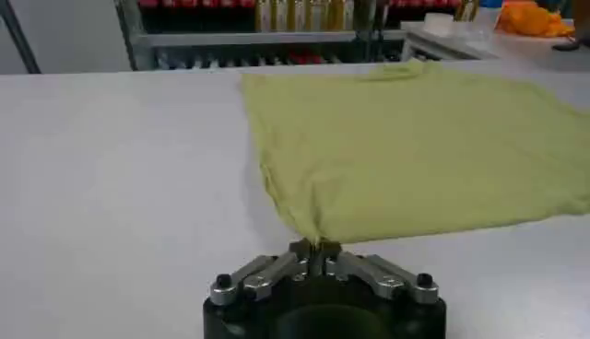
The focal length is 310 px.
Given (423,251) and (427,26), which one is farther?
(427,26)

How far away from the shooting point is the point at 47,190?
288 mm

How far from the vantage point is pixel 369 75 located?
1.965ft

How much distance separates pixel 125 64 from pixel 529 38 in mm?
1863

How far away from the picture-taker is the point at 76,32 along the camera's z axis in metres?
1.55

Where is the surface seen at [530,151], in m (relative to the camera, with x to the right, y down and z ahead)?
(0.293, -0.027, 0.377)

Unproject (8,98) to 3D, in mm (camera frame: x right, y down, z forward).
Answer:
(-442, -116, 465)

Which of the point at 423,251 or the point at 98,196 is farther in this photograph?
the point at 98,196

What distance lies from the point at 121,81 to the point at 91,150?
25.3cm

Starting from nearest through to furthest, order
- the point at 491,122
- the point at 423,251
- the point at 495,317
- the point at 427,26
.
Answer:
the point at 495,317 < the point at 423,251 < the point at 491,122 < the point at 427,26

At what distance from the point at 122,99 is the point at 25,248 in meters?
0.30

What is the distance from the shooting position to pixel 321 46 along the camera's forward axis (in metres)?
1.51

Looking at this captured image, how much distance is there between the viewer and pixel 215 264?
223mm

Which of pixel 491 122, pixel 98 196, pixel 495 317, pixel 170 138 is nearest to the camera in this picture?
pixel 495 317

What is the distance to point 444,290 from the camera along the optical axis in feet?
0.69

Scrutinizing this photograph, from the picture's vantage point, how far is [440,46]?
1.04 m

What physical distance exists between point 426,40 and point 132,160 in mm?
1123

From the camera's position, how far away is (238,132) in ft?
1.30

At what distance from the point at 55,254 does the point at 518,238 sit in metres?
0.37

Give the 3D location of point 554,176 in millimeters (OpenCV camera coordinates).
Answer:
(286, 3, 334)

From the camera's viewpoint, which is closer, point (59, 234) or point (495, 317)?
point (495, 317)

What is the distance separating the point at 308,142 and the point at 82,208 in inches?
9.53

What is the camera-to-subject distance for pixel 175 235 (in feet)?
0.81
